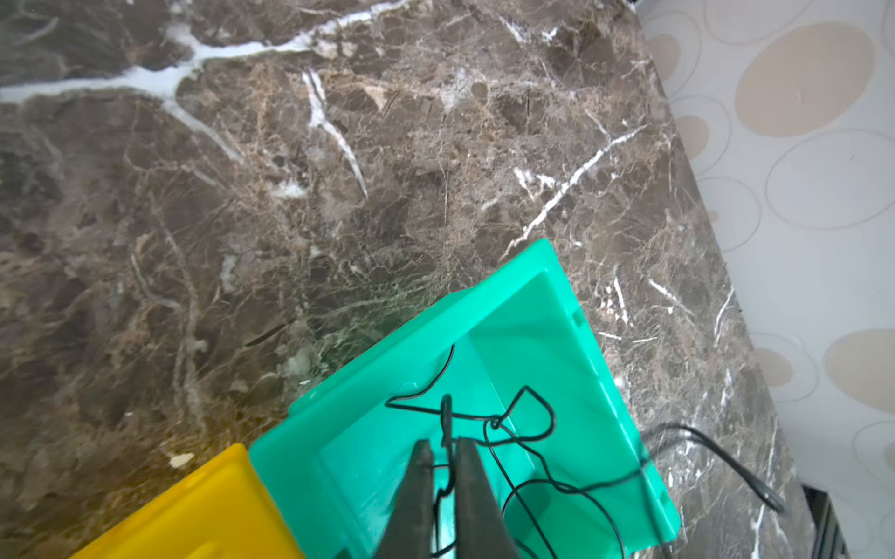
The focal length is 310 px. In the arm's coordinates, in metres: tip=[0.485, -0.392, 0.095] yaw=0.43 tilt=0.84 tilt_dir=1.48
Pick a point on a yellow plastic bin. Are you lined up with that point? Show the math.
Yellow plastic bin: at (212, 517)
Spot straight below the gripper: (370, 422)
Error right in the image ≈ -0.056 m
Error up in the image ≈ -0.003 m
Image right, in the arm's axes = (cos(yaw), sin(yaw)) = (cos(0.43), sin(0.43)) = (0.909, 0.417)
Image up, in the arm's axes = (-sin(yaw), cos(yaw)) = (-0.417, 0.909)
Move = error right × image right + error up × image up = -0.056 × (0.909, 0.417) + (-0.003) × (-0.417, 0.909) = (-0.050, -0.026) m
Goal = tip + move = (0.485, -0.392) + (-0.050, -0.026) = (0.435, -0.418) m
Distance to move = √((-0.050)² + (-0.026)²) = 0.056 m
Lined up (within 0.02 m)? 0.056 ≥ 0.02, so no
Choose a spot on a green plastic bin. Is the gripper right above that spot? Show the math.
Green plastic bin: at (331, 460)
Spot straight below the gripper: (370, 422)
Error right in the image ≈ -0.017 m
Error up in the image ≈ -0.014 m
Image right, in the arm's axes = (cos(yaw), sin(yaw)) = (cos(0.43), sin(0.43)) = (0.909, 0.417)
Image up, in the arm's axes = (-sin(yaw), cos(yaw)) = (-0.417, 0.909)
Move = error right × image right + error up × image up = -0.017 × (0.909, 0.417) + (-0.014) × (-0.417, 0.909) = (-0.010, -0.020) m
Goal = tip + move = (0.485, -0.392) + (-0.010, -0.020) = (0.475, -0.412) m
Distance to move = √((-0.010)² + (-0.020)²) = 0.022 m
Lined up (within 0.02 m)? 0.022 ≥ 0.02, so no
